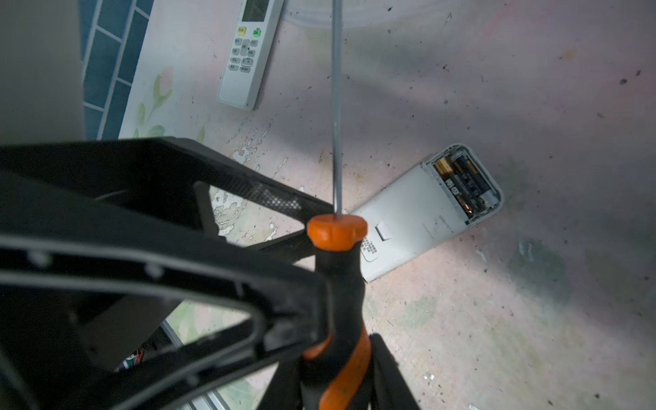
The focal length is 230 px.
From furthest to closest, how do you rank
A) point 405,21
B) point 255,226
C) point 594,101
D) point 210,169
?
point 255,226 > point 405,21 > point 594,101 > point 210,169

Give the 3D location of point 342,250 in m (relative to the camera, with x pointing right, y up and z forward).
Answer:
(0.003, -0.010, 0.072)

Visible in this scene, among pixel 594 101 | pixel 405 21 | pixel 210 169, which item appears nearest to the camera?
pixel 210 169

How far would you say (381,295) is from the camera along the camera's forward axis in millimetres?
197

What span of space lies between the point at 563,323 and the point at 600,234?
0.056 m

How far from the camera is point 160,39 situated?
382 mm

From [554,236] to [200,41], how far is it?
45.3 centimetres

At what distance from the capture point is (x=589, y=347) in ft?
0.455

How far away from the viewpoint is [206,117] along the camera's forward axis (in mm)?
316

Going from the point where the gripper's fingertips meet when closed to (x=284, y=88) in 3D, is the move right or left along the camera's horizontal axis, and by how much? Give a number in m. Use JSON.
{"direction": "left", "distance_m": 0.053}

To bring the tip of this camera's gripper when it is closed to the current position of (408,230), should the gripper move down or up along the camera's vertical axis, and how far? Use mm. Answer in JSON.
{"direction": "up", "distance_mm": 40}

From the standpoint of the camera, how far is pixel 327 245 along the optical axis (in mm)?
72

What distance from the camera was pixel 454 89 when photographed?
0.179 metres

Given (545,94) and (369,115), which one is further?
(369,115)

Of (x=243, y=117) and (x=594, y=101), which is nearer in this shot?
(x=594, y=101)

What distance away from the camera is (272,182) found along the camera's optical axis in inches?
3.24

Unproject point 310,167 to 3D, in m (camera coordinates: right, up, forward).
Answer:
(-0.024, 0.045, 0.236)

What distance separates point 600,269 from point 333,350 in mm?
175

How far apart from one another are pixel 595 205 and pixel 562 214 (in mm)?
16

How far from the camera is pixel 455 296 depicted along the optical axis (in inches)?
6.78

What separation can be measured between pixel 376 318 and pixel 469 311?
0.071 meters

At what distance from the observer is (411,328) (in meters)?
0.185

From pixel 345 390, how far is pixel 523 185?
16.9 cm

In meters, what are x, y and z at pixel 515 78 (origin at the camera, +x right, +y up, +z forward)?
(0.127, 0.090, 0.162)

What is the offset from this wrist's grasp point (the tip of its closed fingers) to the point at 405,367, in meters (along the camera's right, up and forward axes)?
(0.058, -0.064, 0.091)

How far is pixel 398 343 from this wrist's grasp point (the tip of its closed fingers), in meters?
0.119

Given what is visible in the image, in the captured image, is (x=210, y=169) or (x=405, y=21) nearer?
(x=210, y=169)
